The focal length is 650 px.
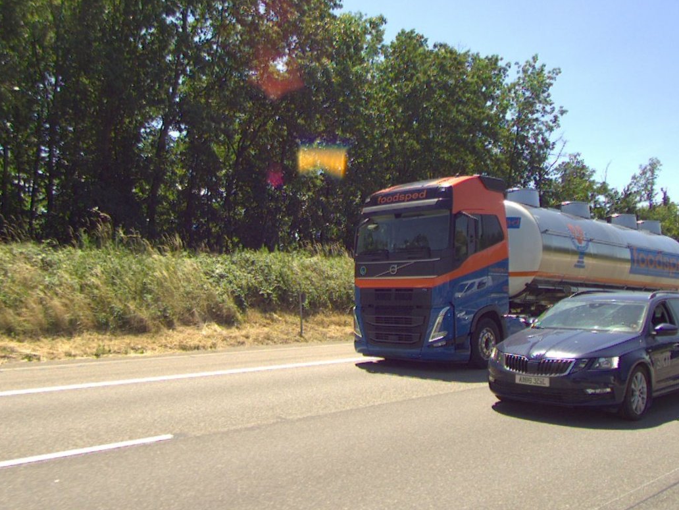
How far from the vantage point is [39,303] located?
14.4 metres

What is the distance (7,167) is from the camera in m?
32.3

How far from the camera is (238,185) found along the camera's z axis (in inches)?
1538

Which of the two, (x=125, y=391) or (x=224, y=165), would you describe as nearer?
(x=125, y=391)

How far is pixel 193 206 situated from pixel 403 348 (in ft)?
74.6

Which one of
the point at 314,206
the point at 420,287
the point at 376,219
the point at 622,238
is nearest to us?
the point at 420,287

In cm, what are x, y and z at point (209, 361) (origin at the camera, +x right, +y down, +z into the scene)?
(-265, 208, 1304)

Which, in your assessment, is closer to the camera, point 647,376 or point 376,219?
point 647,376

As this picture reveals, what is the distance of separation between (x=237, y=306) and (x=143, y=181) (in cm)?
1653

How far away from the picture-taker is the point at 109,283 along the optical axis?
52.7 feet

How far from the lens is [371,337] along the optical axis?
535 inches

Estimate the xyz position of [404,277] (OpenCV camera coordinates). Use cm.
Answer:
(124, 43, 1296)

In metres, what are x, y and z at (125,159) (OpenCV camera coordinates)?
(-9.69, -4.17, 28.98)

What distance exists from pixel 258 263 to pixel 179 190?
17.4m

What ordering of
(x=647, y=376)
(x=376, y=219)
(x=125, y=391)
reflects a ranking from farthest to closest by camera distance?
(x=376, y=219) > (x=125, y=391) > (x=647, y=376)

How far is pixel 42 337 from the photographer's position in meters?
13.7

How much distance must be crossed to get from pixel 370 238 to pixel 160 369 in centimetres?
512

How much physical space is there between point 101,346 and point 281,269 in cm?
788

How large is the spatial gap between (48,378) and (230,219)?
27.4m

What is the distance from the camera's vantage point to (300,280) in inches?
829

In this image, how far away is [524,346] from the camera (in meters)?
8.49

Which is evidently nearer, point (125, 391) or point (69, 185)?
point (125, 391)

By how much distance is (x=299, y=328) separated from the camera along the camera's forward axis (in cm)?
1882
